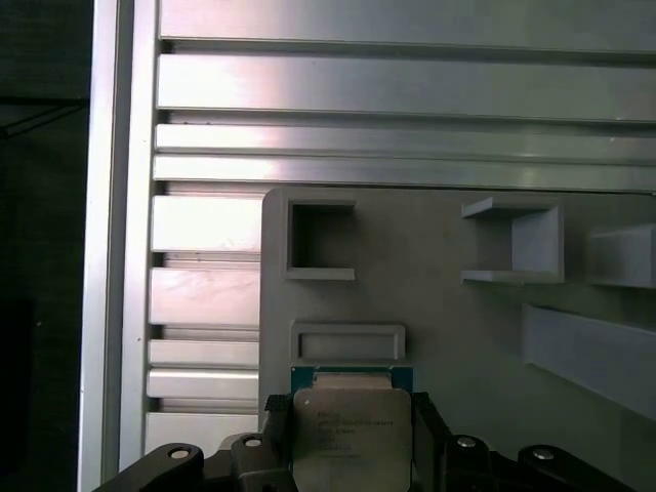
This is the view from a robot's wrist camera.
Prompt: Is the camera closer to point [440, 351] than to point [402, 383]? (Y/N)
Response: N.

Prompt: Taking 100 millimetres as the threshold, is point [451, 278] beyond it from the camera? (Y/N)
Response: Y.

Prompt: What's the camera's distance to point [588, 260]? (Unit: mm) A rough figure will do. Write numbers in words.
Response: Two hundred seventeen millimetres.

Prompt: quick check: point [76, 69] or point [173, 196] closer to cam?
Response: Point [173, 196].

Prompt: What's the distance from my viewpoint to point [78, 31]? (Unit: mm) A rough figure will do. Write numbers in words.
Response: One thousand eighty-eight millimetres.

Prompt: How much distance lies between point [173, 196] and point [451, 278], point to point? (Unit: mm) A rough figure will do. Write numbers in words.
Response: One hundred fifty-eight millimetres.

